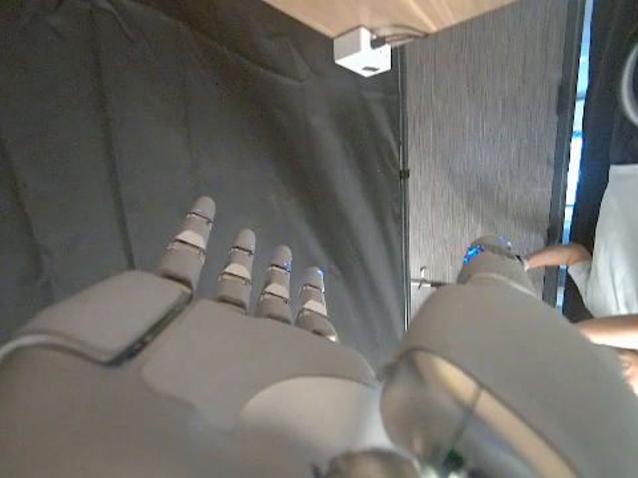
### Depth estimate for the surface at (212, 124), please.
39.4 centimetres

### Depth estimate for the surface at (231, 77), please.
41.8 centimetres

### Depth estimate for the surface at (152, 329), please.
5.9 centimetres

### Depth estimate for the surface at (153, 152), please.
33.9 centimetres

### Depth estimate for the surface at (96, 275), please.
30.1 centimetres

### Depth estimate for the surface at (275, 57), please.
48.0 centimetres

